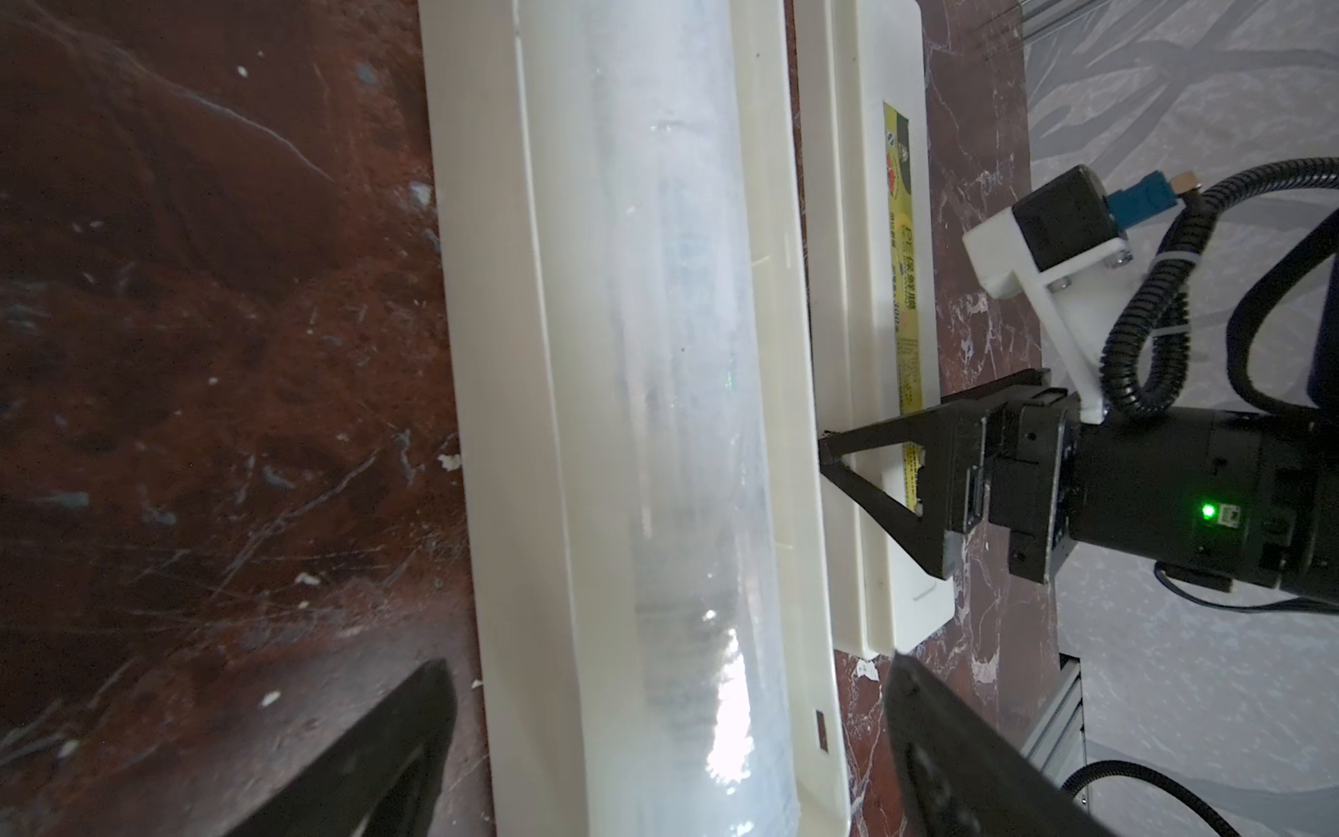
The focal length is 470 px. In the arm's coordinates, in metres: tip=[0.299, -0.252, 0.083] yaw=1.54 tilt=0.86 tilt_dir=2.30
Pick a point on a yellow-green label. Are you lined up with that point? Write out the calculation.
Yellow-green label: pixel (895, 123)
Where the gripper would land if it went straight down: (522, 600)
Gap right in the picture ≈ 0.188 m
Gap up in the picture ≈ 0.212 m
Picture right, in the arm's axes = (cos(yaw), sin(yaw)) = (cos(1.54), sin(1.54)) = (0.031, 1.000)
Picture up, in the arm's axes = (-sin(yaw), cos(yaw)) = (-1.000, 0.031)
Move = gap right × picture right + gap up × picture up = 0.188 × (0.031, 1.000) + 0.212 × (-1.000, 0.031) = (-0.206, 0.195) m
New position = tip + move = (0.299, -0.252) + (-0.206, 0.195) = (0.093, -0.057) m
Distance to move = √((-0.206)² + 0.195²) = 0.284 m
Lined up (within 0.02 m)? 0.284 ≥ 0.02, so no
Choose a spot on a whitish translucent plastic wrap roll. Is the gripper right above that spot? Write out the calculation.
Whitish translucent plastic wrap roll: pixel (630, 68)
Where the gripper would land if it went straight down: (522, 600)
Gap right in the picture ≈ -0.002 m
Gap up in the picture ≈ 0.130 m
Picture right, in the arm's axes = (cos(yaw), sin(yaw)) = (cos(1.54), sin(1.54)) = (0.031, 1.000)
Picture up, in the arm's axes = (-sin(yaw), cos(yaw)) = (-1.000, 0.031)
Move = gap right × picture right + gap up × picture up = -0.002 × (0.031, 1.000) + 0.130 × (-1.000, 0.031) = (-0.130, 0.002) m
New position = tip + move = (0.299, -0.252) + (-0.130, 0.002) = (0.169, -0.250) m
Distance to move = √((-0.130)² + 0.002²) = 0.130 m
Lined up (within 0.02 m)? 0.130 ≥ 0.02, so no
